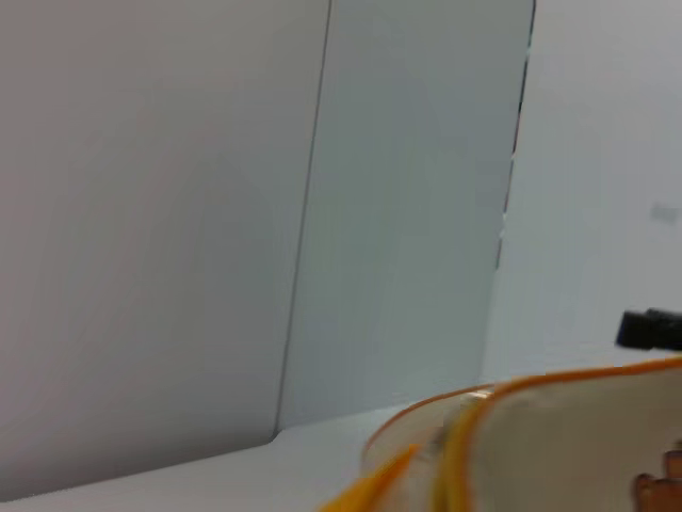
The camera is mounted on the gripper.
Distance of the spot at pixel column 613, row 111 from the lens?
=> About 83.2 cm from the camera.
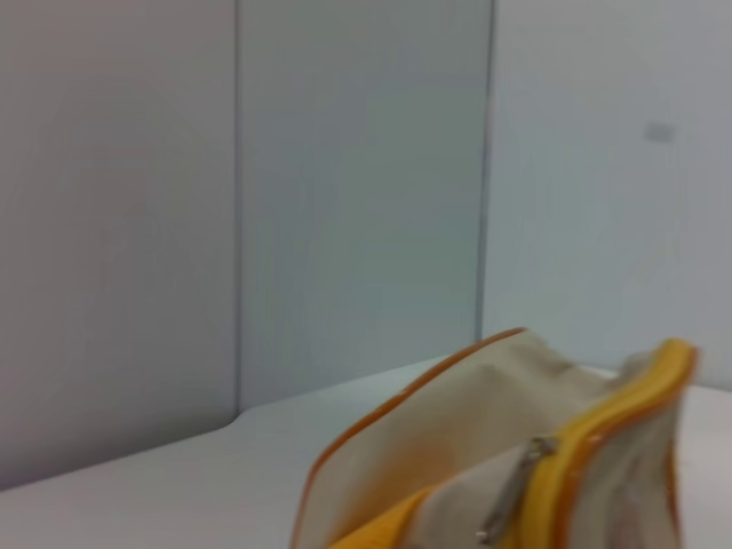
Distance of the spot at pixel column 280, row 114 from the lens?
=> About 58.7 cm from the camera.
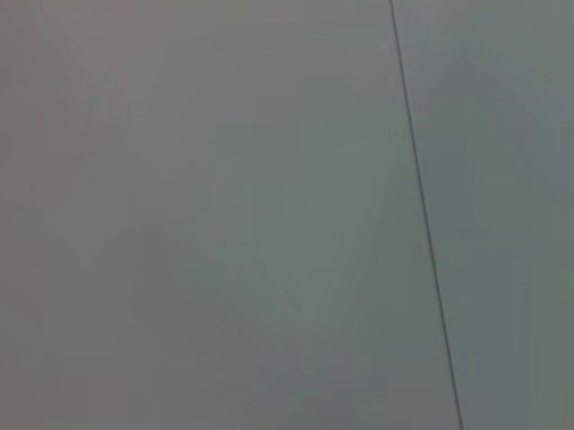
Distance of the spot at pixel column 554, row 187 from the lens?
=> About 76.5 cm from the camera.
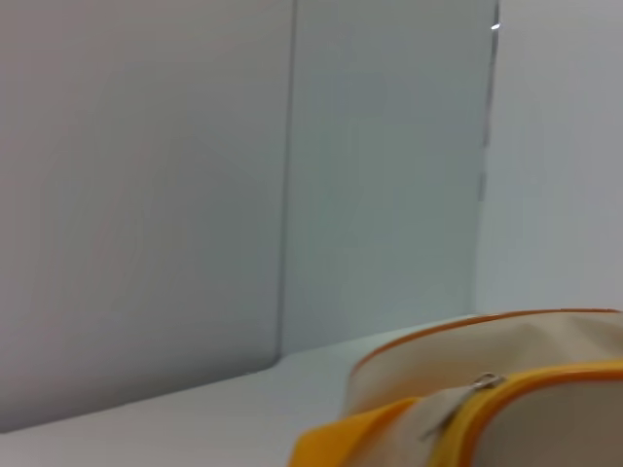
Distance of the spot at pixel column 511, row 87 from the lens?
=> About 84.9 cm from the camera.
